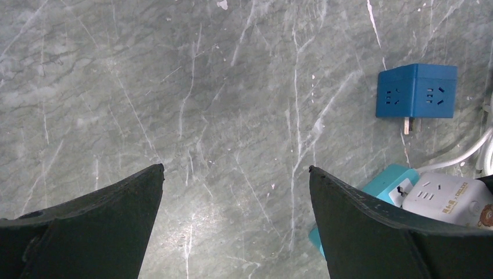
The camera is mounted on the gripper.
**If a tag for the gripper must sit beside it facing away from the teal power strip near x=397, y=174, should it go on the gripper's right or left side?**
Left

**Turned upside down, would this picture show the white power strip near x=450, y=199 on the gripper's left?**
Yes

